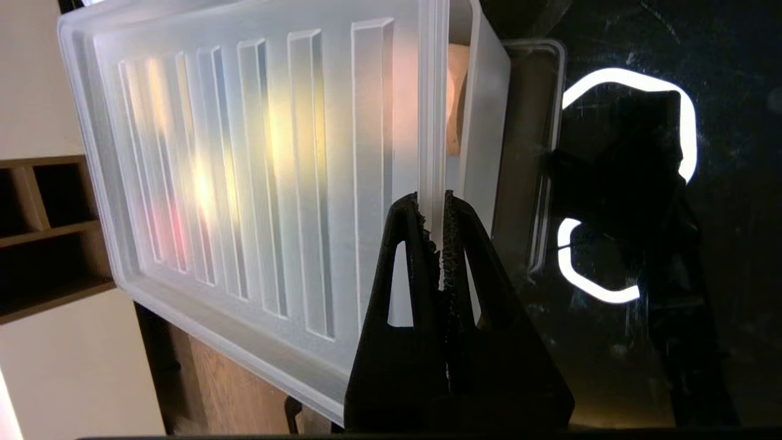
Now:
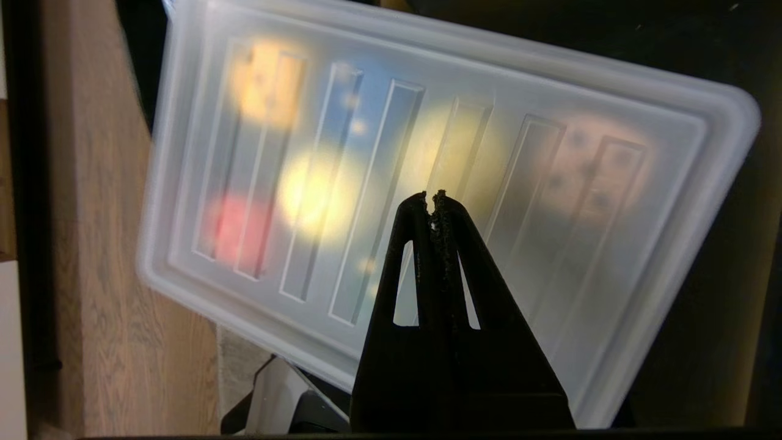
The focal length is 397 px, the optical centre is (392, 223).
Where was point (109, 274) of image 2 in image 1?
hidden
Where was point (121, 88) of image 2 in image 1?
hidden
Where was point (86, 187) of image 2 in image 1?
hidden
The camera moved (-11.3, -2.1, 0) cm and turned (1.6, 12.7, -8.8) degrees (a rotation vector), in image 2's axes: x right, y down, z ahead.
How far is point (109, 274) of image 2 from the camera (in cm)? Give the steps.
Match in image 1: hidden, so can't triangulate
Estimated depth ≈ 95.7 cm
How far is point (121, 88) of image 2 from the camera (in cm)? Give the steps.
Match in image 1: hidden, so can't triangulate
Estimated depth ≈ 85.4 cm
